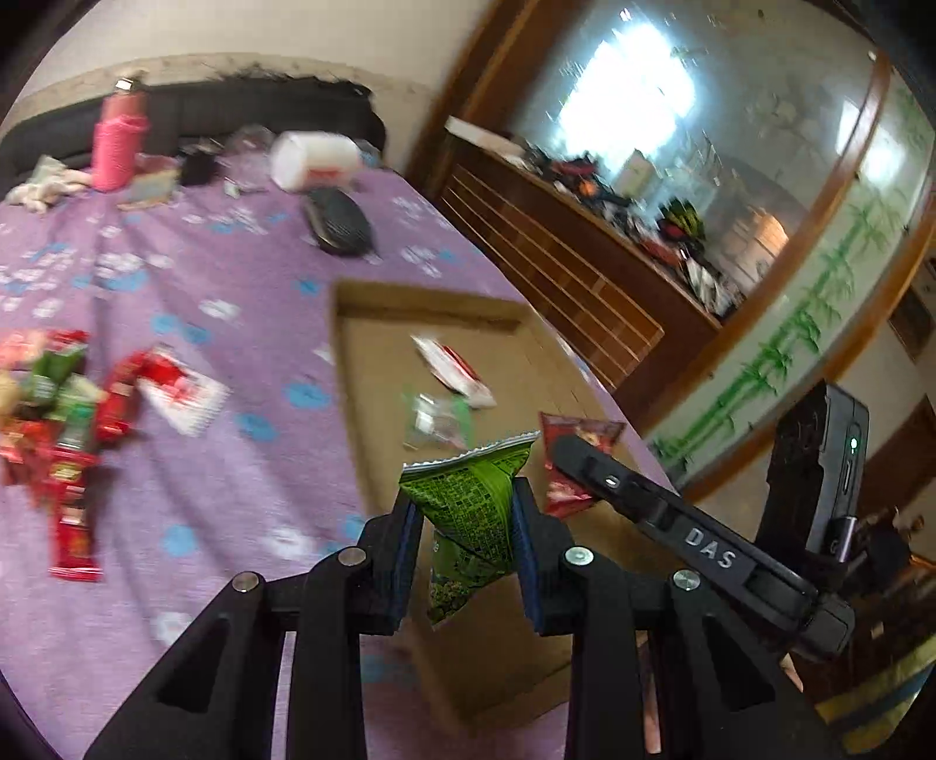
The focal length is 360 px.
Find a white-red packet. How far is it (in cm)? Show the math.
Position in the image: (453, 366)
Edge pixels: (415, 335), (490, 407)
Apparent size = sqrt((490 - 415)^2 + (407 - 335)^2) = 104 px
Real size: about 8.3 cm
Depth = focal length * real size / apparent size = 360 * 8.3 / 104 = 28.7 cm
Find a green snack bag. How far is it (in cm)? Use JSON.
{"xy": [468, 497], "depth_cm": 10.3}
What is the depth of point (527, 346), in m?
0.354
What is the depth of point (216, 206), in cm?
32.3
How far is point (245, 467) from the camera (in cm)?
17.1
